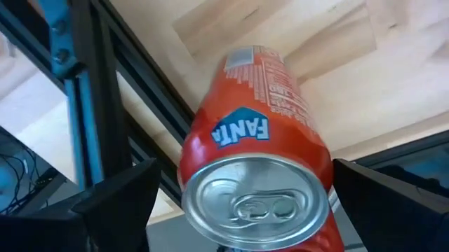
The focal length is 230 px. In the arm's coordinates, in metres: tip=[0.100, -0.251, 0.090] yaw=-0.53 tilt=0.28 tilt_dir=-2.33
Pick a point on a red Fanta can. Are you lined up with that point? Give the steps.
Red Fanta can: pixel (256, 161)
Going straight down, the gripper lands at: (247, 167)
Offset right in the picture ≈ 0.002 m
Offset up in the picture ≈ 0.024 m
Picture right, in the arm's axes = (cos(yaw), sin(yaw)) = (cos(-0.53), sin(-0.53)) = (0.863, -0.506)
Picture up, in the arm's axes = (-sin(yaw), cos(yaw)) = (0.506, 0.863)
Move = offset right * picture right + offset up * picture up = 0.002 * (0.863, -0.506) + 0.024 * (0.506, 0.863) = (0.014, 0.020) m
Target = tip + move = (0.100, -0.251) + (0.014, 0.020) = (0.114, -0.231) m
Length of the move = sqrt(0.014^2 + 0.020^2) = 0.024 m
Lined up (within 0.02 m)? 0.024 >= 0.02, so no
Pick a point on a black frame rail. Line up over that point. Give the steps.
Black frame rail: pixel (105, 105)
Going straight down, the gripper lands at: (247, 167)
Offset right in the picture ≈ -0.079 m
Offset up in the picture ≈ 0.018 m
Picture right, in the arm's axes = (cos(yaw), sin(yaw)) = (cos(-0.53), sin(-0.53)) = (0.863, -0.506)
Picture up, in the arm's axes = (-sin(yaw), cos(yaw)) = (0.506, 0.863)
Move = offset right * picture right + offset up * picture up = -0.079 * (0.863, -0.506) + 0.018 * (0.506, 0.863) = (-0.059, 0.056) m
Target = tip + move = (0.100, -0.251) + (-0.059, 0.056) = (0.041, -0.195) m
Length of the move = sqrt((-0.059)^2 + 0.056^2) = 0.081 m
Lined up already (within 0.02 m)? 0.081 >= 0.02, so no
